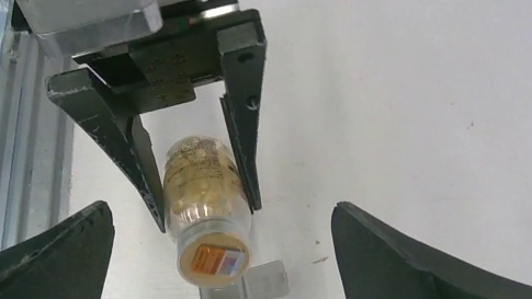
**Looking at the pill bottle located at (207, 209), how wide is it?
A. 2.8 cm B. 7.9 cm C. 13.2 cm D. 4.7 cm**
D.

